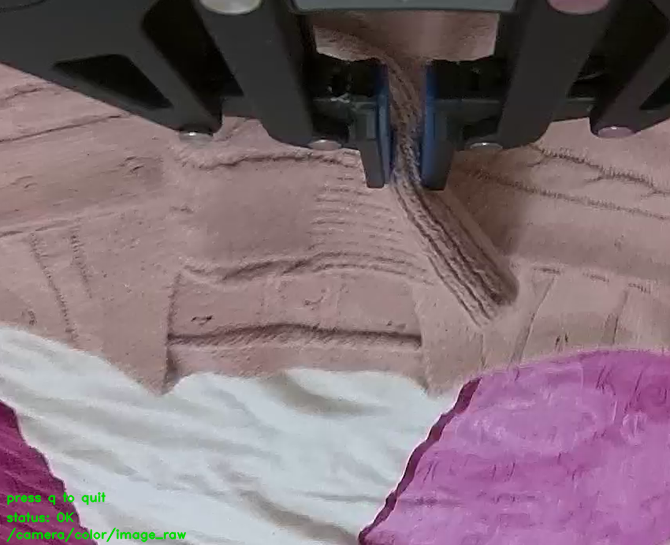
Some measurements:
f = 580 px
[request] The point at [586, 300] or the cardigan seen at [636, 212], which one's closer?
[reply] cardigan seen at [636, 212]
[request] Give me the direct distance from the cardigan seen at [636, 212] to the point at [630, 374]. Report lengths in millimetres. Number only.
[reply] 152
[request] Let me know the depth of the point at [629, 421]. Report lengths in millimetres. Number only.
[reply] 355
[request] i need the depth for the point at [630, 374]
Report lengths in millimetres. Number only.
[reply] 319
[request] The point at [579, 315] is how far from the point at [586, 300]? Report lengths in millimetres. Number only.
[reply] 11
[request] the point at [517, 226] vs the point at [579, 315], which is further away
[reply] point at [579, 315]
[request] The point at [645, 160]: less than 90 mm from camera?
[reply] no
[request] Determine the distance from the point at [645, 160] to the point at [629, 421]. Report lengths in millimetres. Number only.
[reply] 239
